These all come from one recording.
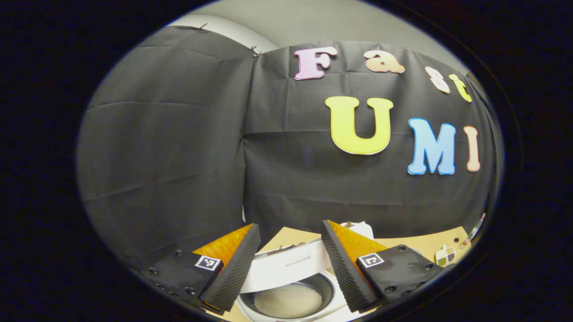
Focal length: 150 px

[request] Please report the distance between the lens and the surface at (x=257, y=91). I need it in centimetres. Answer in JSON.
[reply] {"answer_cm": 73.6}
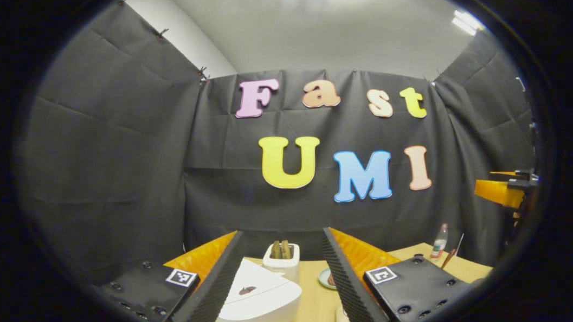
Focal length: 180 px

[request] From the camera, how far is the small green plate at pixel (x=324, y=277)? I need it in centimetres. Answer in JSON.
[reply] {"answer_cm": 43.0}
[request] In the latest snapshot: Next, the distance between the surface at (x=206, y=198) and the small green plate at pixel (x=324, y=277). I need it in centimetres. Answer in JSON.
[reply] {"answer_cm": 59.9}
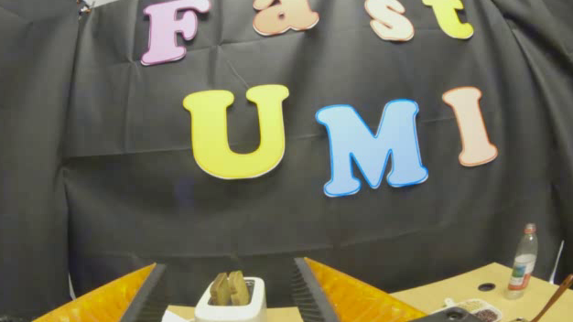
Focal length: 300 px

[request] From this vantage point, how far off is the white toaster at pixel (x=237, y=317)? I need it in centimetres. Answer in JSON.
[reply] {"answer_cm": 49.4}
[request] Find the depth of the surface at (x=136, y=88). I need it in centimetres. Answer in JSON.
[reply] {"answer_cm": 95.3}
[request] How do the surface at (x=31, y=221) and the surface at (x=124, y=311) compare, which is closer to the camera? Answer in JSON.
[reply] {"answer": "surface at (x=124, y=311)"}
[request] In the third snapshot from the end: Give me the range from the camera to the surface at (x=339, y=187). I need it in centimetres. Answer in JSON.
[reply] {"answer_cm": 61.7}
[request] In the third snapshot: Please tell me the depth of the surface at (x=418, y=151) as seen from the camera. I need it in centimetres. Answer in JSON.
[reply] {"answer_cm": 88.6}
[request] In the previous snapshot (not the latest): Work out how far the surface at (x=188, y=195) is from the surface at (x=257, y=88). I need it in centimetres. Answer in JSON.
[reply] {"answer_cm": 66.1}
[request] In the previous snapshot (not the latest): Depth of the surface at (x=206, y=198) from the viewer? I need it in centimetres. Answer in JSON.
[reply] {"answer_cm": 69.6}
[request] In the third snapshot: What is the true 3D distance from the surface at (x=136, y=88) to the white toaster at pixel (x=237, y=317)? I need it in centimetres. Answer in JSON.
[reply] {"answer_cm": 93.0}
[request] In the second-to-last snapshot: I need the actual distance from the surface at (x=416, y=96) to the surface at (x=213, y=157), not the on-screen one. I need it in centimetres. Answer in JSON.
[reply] {"answer_cm": 112.6}
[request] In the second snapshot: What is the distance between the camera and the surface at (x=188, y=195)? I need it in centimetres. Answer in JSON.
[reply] {"answer_cm": 69.6}
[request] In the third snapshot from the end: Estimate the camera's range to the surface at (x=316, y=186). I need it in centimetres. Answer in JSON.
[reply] {"answer_cm": 65.4}
